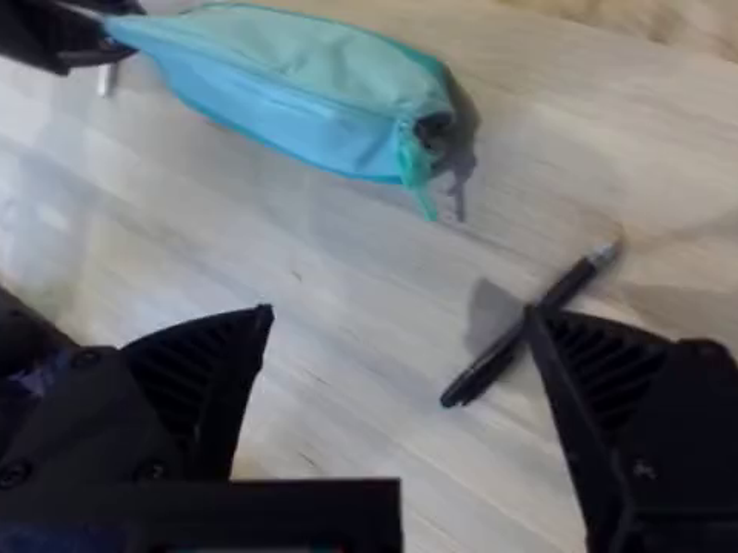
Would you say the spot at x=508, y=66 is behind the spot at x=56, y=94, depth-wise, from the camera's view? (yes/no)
no
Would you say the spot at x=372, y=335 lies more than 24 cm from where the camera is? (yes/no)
yes
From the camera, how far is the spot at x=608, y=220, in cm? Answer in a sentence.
From where the picture was taken, the spot at x=608, y=220 is about 30.6 cm away.
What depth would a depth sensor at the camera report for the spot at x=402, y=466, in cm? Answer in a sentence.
The camera is separated from the spot at x=402, y=466 by 38.4 cm.
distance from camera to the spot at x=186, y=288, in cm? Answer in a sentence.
The spot at x=186, y=288 lies at roughly 46.8 cm from the camera.
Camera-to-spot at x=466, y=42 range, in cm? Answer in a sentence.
Relative to the camera, the spot at x=466, y=42 sits at a depth of 33.6 cm.
